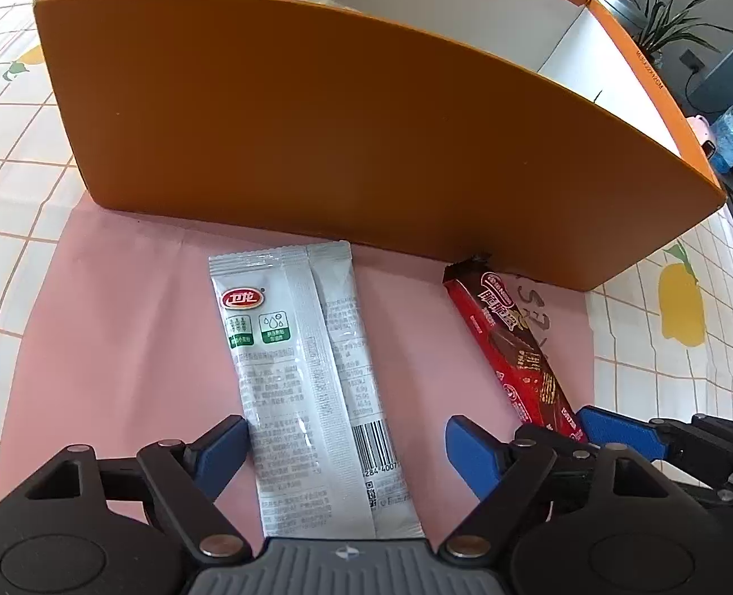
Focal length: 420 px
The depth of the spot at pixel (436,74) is 11.3 centimetres.
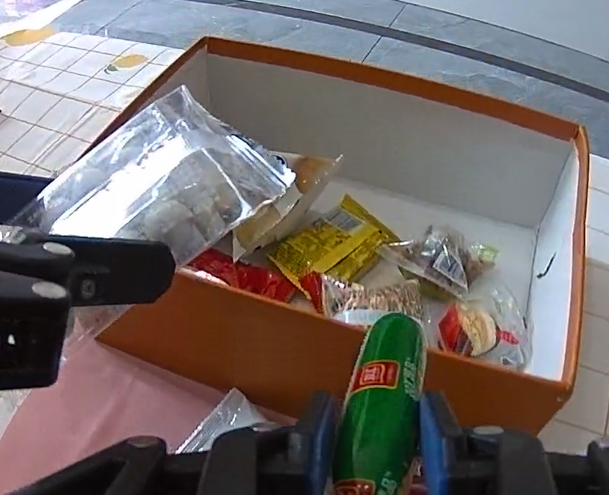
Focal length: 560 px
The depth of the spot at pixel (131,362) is 36.0 centimetres.
